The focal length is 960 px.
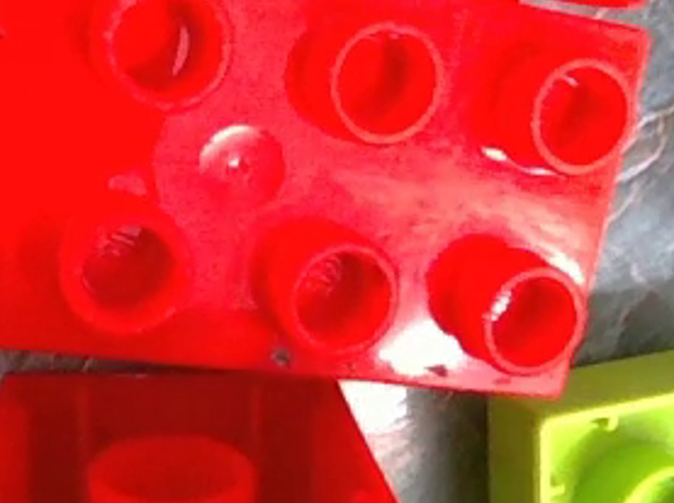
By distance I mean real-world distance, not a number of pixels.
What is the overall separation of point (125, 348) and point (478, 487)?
53mm

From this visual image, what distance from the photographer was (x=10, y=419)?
0.078 m

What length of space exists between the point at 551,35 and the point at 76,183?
1.47 inches

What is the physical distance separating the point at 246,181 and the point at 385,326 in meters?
0.016

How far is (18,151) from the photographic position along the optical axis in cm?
6.4

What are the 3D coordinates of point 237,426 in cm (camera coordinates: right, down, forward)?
(-0.9, 1.6, 8.8)

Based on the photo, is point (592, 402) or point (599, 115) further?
point (592, 402)

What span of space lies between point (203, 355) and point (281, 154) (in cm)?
1.6

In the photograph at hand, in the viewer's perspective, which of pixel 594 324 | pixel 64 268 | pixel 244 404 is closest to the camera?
pixel 64 268

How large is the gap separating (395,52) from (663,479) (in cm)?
5.6

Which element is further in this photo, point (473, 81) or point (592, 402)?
point (592, 402)

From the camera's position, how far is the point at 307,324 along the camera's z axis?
0.245ft

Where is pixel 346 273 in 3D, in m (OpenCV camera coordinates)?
(0.001, 0.002, 0.076)

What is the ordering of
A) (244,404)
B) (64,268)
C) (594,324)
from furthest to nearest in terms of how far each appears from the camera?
(594,324) > (244,404) > (64,268)

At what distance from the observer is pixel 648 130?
0.350ft

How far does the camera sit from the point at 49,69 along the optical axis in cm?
6.4

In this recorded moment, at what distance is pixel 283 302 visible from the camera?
72 mm

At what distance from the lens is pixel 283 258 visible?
0.235 feet

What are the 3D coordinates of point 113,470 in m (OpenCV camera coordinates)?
(-0.018, 0.018, 0.075)

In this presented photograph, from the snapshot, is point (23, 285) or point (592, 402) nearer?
point (23, 285)

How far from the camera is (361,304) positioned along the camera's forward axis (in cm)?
7.6

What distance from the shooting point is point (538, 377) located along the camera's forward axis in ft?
0.273

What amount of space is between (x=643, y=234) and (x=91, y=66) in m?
0.067
